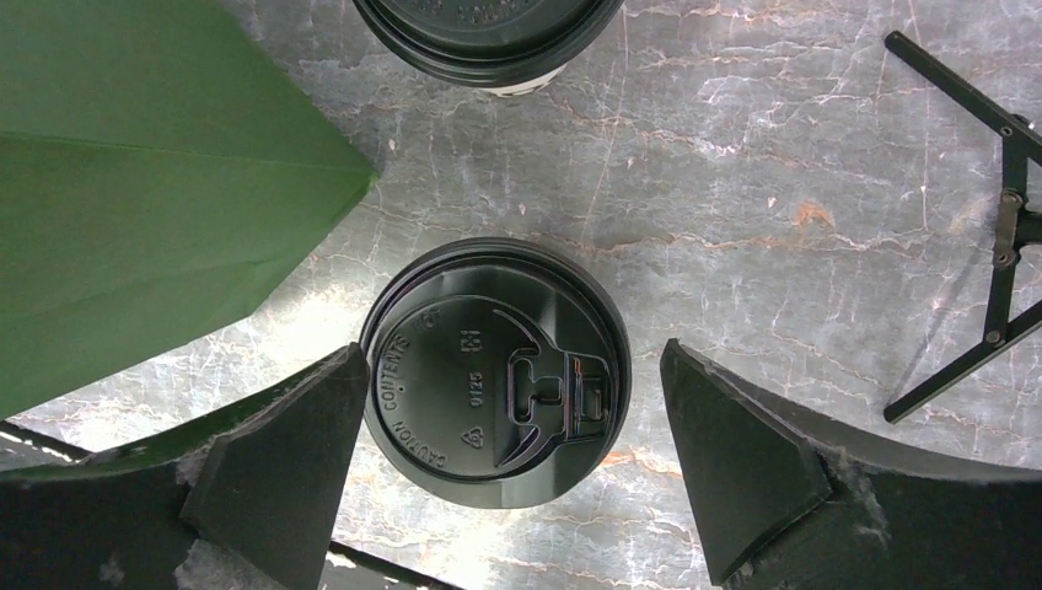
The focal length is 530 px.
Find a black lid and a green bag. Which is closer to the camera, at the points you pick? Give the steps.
Black lid: pixel (497, 347), depth ≈ 15.9 cm
Green bag: pixel (182, 177), depth ≈ 12.9 cm
Depths: 12.9 < 15.9
Answer: green bag
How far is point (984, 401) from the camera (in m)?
0.28
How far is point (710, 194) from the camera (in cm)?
26.3
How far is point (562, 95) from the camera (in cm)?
25.8
